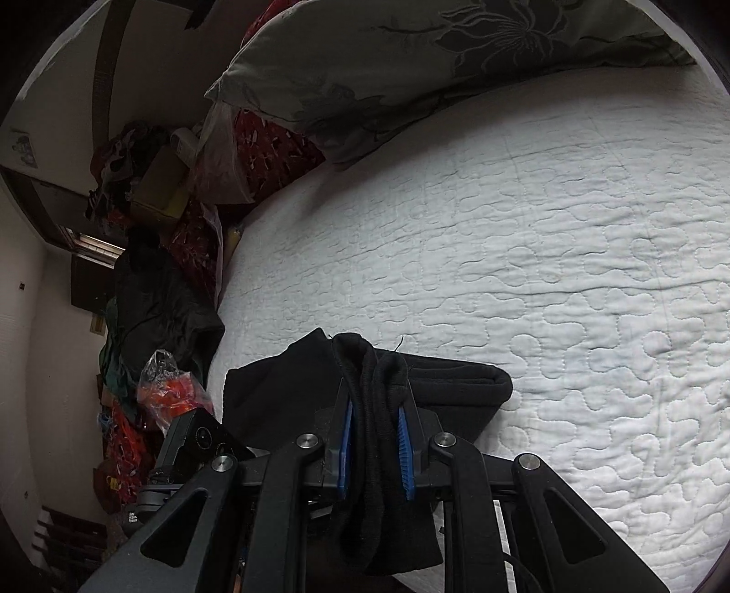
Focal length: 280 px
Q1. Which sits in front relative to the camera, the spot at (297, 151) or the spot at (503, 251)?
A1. The spot at (503, 251)

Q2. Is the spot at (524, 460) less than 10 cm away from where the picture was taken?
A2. Yes

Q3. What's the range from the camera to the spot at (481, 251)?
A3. 20.1 cm

